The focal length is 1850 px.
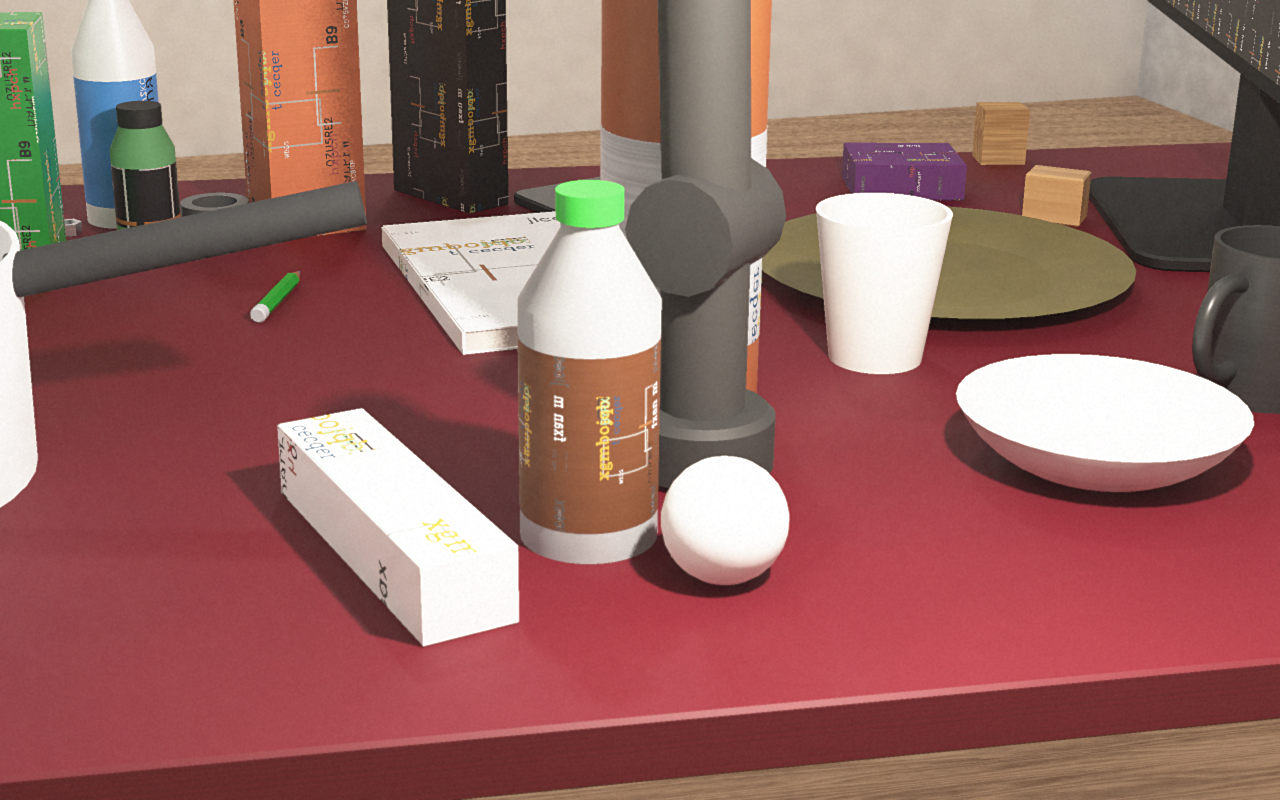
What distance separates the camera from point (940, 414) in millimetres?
1019

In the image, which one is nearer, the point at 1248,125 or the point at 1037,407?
the point at 1037,407

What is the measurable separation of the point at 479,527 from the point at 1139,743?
1485mm

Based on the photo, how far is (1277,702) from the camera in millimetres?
779

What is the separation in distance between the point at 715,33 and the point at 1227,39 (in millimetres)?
649

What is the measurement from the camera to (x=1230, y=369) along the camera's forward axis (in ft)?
3.354

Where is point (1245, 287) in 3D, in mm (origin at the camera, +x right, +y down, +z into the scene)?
(328, -61, 1006)

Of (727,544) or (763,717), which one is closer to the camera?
(763,717)

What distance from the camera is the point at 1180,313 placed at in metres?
1.185

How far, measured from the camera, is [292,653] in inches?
30.11

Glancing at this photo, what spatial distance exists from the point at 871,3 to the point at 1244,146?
12.168 ft

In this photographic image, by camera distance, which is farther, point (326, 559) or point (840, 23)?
point (840, 23)

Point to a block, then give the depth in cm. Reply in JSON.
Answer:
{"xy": [1057, 195], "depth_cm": 136.4}

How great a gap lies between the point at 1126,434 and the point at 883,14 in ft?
13.546

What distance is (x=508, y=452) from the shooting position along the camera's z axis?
96.3cm

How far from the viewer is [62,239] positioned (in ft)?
4.060

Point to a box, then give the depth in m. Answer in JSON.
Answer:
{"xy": [399, 526], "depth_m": 0.792}

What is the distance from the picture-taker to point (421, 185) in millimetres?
1410

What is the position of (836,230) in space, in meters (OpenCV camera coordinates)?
(0.111, -0.096, 1.048)
